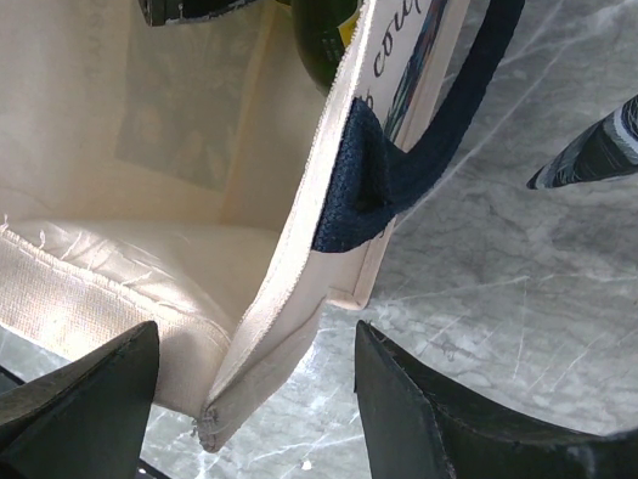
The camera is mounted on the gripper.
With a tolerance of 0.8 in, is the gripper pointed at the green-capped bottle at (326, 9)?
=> no
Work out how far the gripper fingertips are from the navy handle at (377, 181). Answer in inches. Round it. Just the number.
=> 2
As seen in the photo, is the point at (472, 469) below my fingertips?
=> yes
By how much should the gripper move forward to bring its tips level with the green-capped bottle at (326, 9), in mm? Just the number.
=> 163
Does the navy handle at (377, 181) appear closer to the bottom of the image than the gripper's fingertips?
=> no
